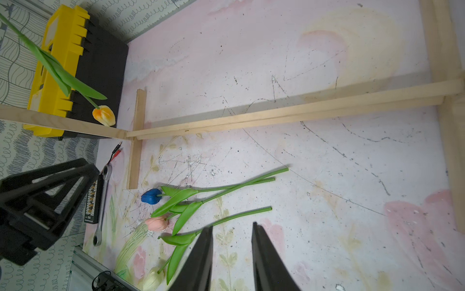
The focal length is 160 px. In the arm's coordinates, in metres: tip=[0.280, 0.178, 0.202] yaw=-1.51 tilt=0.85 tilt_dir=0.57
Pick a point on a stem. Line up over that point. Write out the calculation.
Stem: at (251, 182)
Where the gripper would land: (289, 205)
Error right in the image ≈ -0.062 m
Error up in the image ≈ 0.033 m
Image right, in the arm's axes = (cos(yaw), sin(yaw)) = (cos(-1.51), sin(-1.51)) = (0.061, -0.998)
Image up, in the arm's axes = (-sin(yaw), cos(yaw)) = (0.998, 0.061)
Move = error right × image right + error up × image up = -0.062 × (0.061, -0.998) + 0.033 × (0.998, 0.061) = (0.029, 0.064) m
Target = tip + move = (0.280, 0.178) + (0.029, 0.064) = (0.309, 0.242) m
Length of the move = √(0.029² + 0.064²) = 0.070 m
Lined up before moving (within 0.02 m)? 0.070 ≥ 0.02, so no
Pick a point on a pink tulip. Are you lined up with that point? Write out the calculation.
Pink tulip: at (157, 224)
Where the gripper would land: (289, 205)
Error right in the image ≈ -0.276 m
Error up in the image ≈ -0.051 m
Image right, in the arm's axes = (cos(yaw), sin(yaw)) = (cos(-1.51), sin(-1.51)) = (0.061, -0.998)
Image up, in the arm's axes = (-sin(yaw), cos(yaw)) = (0.998, 0.061)
Move = error right × image right + error up × image up = -0.276 × (0.061, -0.998) + (-0.051) × (0.998, 0.061) = (-0.068, 0.272) m
Target = tip + move = (0.280, 0.178) + (-0.068, 0.272) = (0.212, 0.450) m
Length of the move = √((-0.068)² + 0.272²) = 0.280 m
Lined up (within 0.02 m)? 0.280 ≥ 0.02, so no
